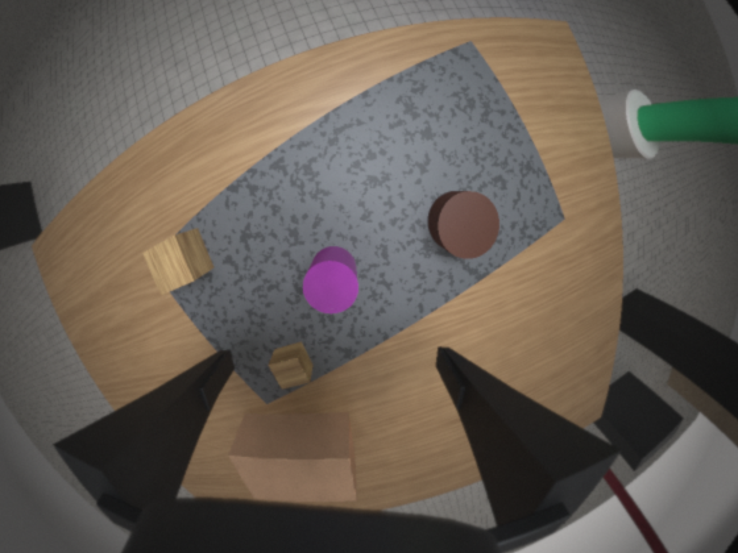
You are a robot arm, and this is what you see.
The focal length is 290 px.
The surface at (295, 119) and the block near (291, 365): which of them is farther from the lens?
the block near (291, 365)
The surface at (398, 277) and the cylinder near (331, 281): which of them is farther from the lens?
the surface at (398, 277)
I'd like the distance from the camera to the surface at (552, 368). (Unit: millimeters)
310 mm
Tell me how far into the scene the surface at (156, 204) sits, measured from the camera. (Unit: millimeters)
218 mm
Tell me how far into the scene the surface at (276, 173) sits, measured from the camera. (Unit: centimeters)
22.1 cm
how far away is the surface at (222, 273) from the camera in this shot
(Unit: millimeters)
242 mm
